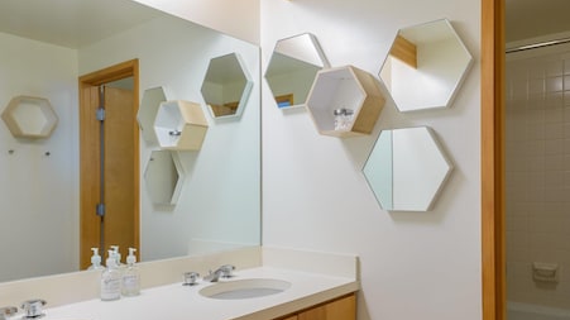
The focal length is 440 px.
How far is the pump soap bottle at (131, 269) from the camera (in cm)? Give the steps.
Opposite edges: (131, 247), (131, 296)
Physical size ≈ 18.0 cm
Size in pixels = 296 - 247 = 49 px
Depth = focal length · physical size / size in pixels = 440 · 18.0 / 49 = 161.6 cm
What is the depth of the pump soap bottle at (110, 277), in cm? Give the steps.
Opposite edges: (111, 247), (111, 301)
Physical size ≈ 18.5 cm
Size in pixels = 301 - 247 = 54 px
Depth = focal length · physical size / size in pixels = 440 · 18.5 / 54 = 150.7 cm
